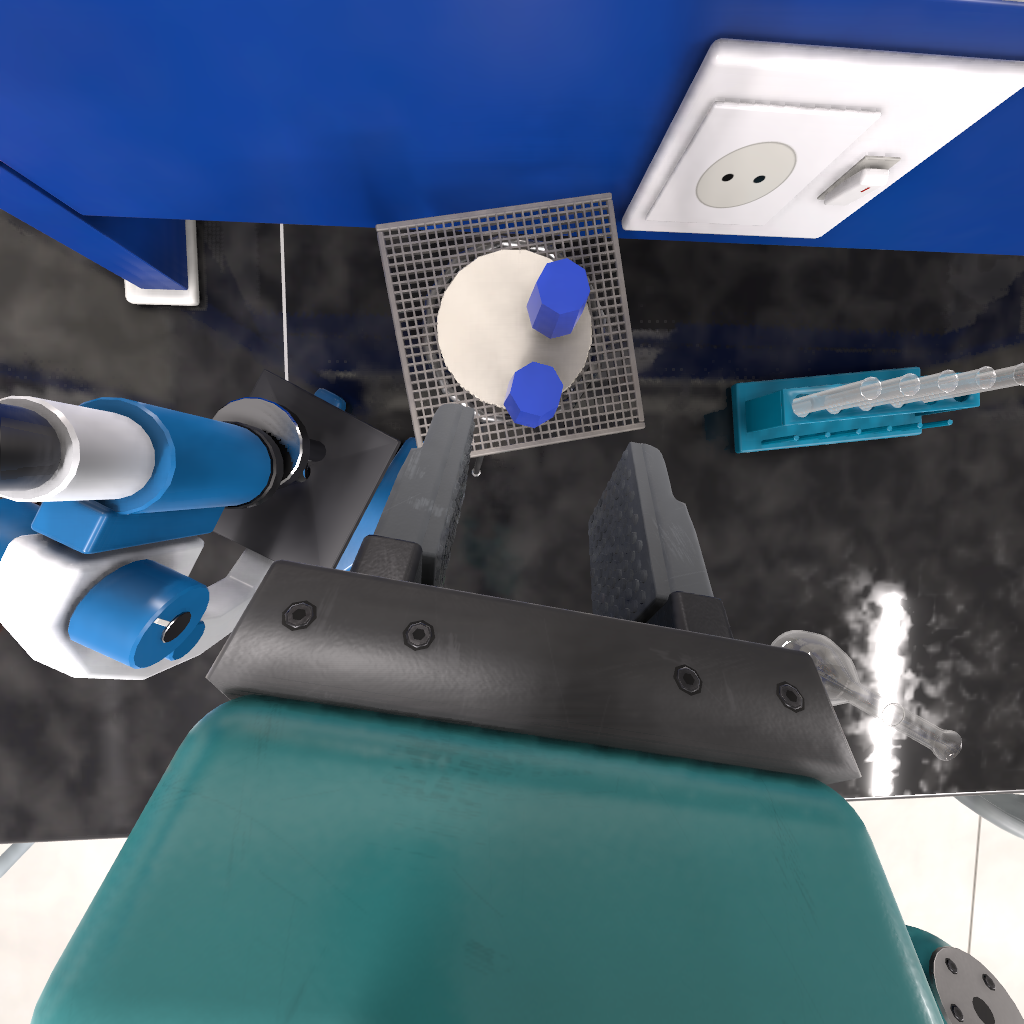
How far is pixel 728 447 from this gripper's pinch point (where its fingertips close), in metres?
0.400

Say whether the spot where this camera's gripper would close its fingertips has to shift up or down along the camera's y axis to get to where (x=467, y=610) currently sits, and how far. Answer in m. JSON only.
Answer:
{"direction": "down", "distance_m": 0.029}

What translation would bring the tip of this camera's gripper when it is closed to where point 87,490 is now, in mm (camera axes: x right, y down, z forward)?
(-146, 6, 1)

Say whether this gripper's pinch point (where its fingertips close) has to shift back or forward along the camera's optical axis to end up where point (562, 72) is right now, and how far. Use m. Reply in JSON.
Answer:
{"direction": "forward", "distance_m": 0.058}

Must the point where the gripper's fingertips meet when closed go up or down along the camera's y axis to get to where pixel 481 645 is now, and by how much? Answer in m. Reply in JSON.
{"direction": "down", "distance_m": 0.034}

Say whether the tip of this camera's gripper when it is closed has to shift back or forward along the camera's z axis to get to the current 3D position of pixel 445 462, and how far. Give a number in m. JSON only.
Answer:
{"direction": "back", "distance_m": 0.034}

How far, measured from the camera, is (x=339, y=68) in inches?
7.34

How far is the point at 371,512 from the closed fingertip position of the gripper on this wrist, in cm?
31.4

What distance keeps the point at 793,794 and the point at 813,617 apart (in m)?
0.524

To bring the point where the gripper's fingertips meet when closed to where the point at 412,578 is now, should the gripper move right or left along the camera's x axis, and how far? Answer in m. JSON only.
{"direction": "left", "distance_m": 0.027}

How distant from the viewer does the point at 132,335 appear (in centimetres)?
40.4

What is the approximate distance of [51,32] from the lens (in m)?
0.172

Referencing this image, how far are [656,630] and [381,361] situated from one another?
0.424 meters

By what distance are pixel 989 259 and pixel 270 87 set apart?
0.707 m

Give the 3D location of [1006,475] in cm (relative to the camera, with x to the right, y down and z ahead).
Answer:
(57.8, -4.3, 47.4)

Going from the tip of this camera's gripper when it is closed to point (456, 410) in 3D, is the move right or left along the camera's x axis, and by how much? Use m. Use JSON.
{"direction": "left", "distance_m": 0.024}

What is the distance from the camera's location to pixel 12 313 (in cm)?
39.5

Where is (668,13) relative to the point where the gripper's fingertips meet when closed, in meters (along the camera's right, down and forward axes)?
(0.055, -0.189, 0.034)

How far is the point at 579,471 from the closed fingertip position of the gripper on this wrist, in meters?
0.319

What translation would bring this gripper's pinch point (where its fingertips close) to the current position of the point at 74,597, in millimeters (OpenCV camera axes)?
(-170, 45, 20)
